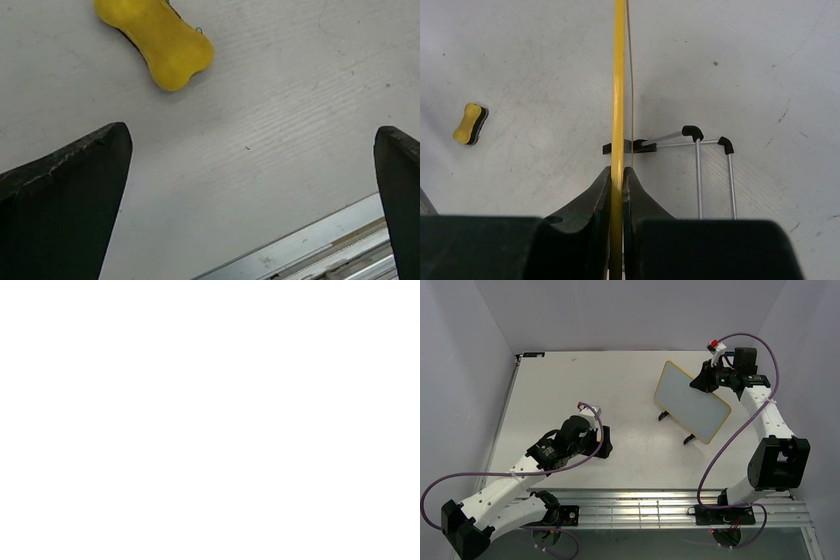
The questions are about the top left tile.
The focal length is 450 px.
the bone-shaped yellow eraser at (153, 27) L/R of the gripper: Left
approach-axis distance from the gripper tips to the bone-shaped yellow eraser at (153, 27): 11 centimetres
